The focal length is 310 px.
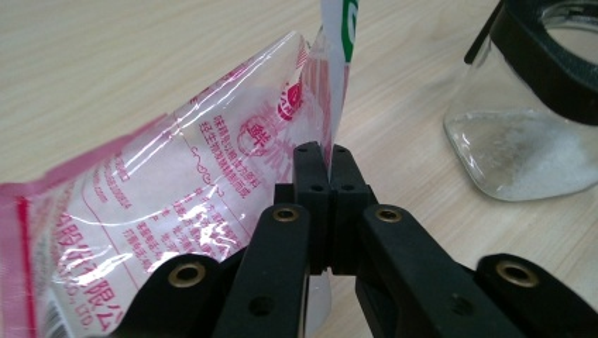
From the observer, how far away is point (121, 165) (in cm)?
18.3

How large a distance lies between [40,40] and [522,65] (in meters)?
0.35

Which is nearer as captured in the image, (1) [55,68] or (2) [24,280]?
(2) [24,280]

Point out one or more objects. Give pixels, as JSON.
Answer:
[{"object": "jar", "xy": [529, 141]}, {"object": "clear plastic bag", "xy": [177, 190]}]

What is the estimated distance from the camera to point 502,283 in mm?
57

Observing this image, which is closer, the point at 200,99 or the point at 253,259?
the point at 253,259

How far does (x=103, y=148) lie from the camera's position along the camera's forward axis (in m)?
0.20

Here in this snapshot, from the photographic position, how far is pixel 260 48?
25.6 cm

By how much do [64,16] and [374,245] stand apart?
14.25 inches

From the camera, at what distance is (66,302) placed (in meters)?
0.13

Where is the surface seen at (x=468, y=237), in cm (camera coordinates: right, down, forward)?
(9.1, 3.6, 16.3)

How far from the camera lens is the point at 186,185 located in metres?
0.18

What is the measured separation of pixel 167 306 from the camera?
0.05m

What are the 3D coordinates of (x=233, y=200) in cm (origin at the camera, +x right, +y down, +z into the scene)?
(-3.8, 1.8, 17.8)

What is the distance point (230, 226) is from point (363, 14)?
9.20 inches

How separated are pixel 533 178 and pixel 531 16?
90 millimetres

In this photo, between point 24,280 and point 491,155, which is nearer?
point 24,280

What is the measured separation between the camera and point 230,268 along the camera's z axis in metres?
0.07
